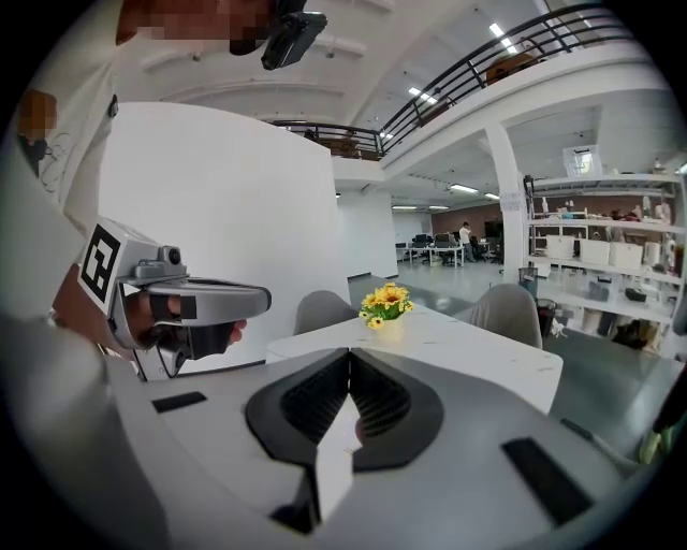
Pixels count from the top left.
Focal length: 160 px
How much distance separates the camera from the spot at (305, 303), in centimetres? roughly 95.5 centimetres
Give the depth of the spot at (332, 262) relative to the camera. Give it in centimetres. roughly 147.1 centimetres
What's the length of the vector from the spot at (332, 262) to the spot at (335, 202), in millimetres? roughly 587 millimetres
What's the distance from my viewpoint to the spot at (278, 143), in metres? roughly 1.126 metres
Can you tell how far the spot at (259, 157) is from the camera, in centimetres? roughly 103.0 centimetres
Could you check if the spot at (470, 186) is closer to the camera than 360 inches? yep
